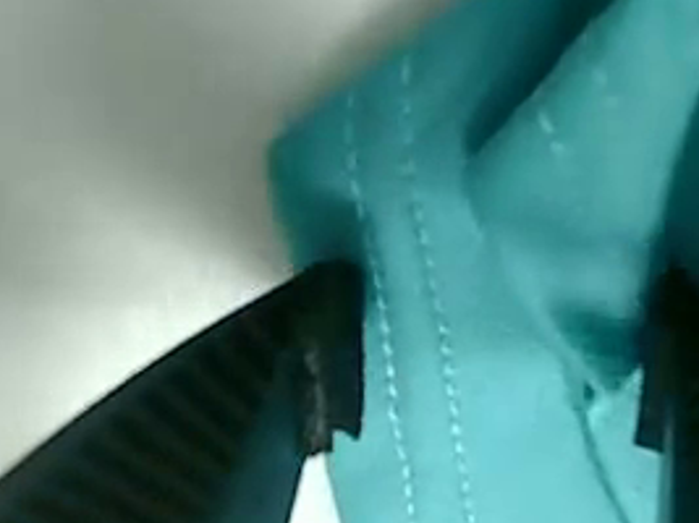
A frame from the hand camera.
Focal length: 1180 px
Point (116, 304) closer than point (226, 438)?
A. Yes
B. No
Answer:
B. No
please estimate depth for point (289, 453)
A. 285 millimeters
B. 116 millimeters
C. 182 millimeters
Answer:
B. 116 millimeters
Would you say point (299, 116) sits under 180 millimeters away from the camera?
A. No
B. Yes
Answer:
B. Yes
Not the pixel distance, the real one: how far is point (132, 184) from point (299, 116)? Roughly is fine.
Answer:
18 millimeters
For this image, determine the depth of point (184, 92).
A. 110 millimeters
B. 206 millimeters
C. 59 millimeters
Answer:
A. 110 millimeters
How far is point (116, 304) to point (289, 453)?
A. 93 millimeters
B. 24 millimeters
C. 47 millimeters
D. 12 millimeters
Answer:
B. 24 millimeters
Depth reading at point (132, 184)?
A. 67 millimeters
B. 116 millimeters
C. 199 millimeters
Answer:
B. 116 millimeters
